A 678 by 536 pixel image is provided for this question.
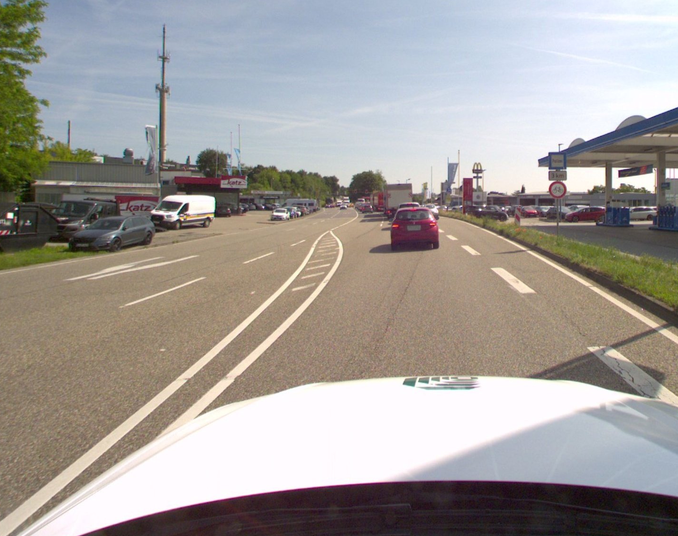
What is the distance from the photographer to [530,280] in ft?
27.7

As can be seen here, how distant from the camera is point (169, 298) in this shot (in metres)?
9.53

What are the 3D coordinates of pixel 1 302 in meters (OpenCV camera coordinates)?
(-6.32, 0.53, 10.67)

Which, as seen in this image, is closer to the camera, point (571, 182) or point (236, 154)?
point (571, 182)

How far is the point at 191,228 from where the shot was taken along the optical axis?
38.3 metres

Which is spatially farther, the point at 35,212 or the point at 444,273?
the point at 35,212

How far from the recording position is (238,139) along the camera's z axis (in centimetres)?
6418

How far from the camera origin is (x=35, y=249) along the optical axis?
22.2 m

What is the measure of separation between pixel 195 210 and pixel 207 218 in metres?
2.19

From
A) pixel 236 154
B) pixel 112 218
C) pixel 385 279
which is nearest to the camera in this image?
pixel 385 279

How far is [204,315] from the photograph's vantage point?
24.9 feet

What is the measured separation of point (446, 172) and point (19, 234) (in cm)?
4801

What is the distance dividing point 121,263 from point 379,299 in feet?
39.5

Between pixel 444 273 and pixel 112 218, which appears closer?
pixel 444 273

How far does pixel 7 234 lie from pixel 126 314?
1577 cm

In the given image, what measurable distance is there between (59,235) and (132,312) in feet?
67.8

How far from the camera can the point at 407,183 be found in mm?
45625

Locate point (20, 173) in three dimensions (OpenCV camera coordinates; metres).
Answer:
(-21.45, -6.82, 36.65)

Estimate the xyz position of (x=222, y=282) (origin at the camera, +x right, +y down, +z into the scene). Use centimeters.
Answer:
(-237, 25, 1083)

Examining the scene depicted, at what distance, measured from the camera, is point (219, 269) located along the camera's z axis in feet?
44.7

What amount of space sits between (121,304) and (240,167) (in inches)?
2287

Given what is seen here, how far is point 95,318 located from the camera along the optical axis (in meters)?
8.25

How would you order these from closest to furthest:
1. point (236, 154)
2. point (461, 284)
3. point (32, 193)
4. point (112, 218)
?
point (461, 284), point (112, 218), point (32, 193), point (236, 154)
